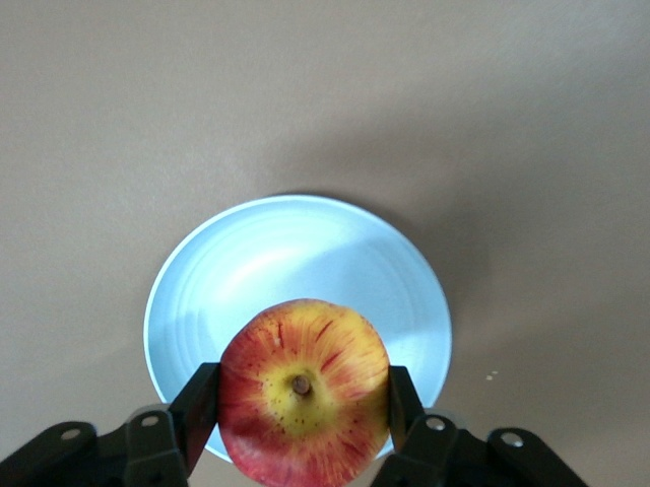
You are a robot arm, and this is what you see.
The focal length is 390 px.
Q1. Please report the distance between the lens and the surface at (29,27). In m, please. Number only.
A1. 0.237

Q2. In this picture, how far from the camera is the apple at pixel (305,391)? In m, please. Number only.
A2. 0.136

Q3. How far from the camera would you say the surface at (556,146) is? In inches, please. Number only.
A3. 9.9

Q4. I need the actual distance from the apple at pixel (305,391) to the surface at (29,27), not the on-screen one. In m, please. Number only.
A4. 0.271

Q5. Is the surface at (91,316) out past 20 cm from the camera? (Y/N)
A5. Y.

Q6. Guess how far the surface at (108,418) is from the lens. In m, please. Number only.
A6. 0.297

